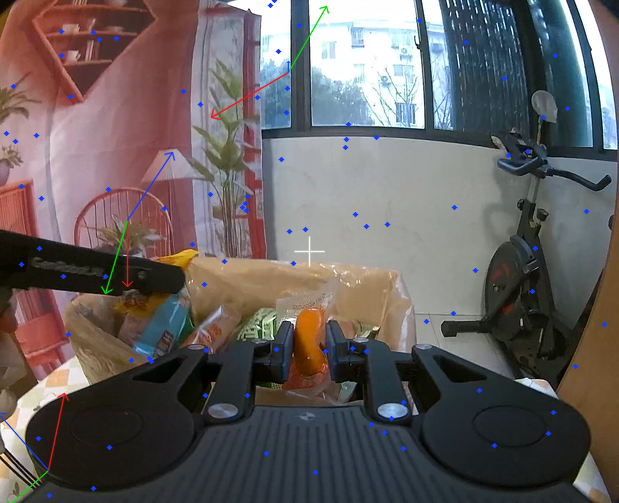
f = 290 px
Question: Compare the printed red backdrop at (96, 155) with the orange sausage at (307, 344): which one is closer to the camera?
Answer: orange sausage

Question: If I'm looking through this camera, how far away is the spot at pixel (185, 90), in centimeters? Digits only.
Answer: 93.7

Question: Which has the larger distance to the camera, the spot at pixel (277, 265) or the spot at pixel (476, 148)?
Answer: spot at pixel (476, 148)

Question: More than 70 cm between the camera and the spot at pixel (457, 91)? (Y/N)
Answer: Y

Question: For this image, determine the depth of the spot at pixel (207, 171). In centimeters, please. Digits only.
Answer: 111.7

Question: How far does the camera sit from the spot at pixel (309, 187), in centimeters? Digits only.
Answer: 151.5

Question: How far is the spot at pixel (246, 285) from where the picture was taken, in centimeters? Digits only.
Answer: 34.0

